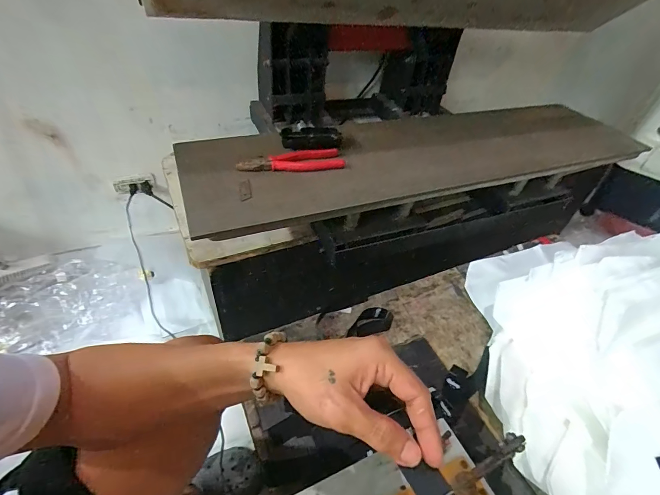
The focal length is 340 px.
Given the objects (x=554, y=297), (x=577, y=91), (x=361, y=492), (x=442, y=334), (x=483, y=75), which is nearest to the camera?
(x=361, y=492)

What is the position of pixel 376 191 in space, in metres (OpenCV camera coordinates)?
(0.075, -0.091, 0.558)

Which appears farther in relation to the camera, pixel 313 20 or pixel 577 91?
pixel 577 91

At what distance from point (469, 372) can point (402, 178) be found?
335 millimetres

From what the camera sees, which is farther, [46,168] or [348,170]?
[46,168]

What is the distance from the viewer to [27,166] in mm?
917

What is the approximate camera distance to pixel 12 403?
0.847ft

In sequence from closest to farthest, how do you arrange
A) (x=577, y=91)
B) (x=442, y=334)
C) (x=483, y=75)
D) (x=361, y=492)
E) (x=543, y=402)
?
(x=361, y=492)
(x=543, y=402)
(x=442, y=334)
(x=483, y=75)
(x=577, y=91)

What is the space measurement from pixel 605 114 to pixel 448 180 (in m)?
1.768

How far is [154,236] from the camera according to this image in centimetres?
117.3

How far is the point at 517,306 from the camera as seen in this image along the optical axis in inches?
21.05

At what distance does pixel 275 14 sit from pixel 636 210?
130.7 cm

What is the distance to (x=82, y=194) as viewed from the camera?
1026 mm

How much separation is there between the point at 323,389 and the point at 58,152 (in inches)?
41.78

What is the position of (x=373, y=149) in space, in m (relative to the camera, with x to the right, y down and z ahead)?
(0.084, -0.190, 0.667)

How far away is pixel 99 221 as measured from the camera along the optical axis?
1.085 m

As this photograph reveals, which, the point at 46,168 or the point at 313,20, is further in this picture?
the point at 46,168

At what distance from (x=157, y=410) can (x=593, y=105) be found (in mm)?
2226

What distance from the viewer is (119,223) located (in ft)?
3.607

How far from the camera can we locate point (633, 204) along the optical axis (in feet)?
3.820

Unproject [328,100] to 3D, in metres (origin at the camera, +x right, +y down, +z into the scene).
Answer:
(-0.006, -0.464, 1.078)

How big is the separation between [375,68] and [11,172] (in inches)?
40.62

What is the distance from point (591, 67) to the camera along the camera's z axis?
1.569 m
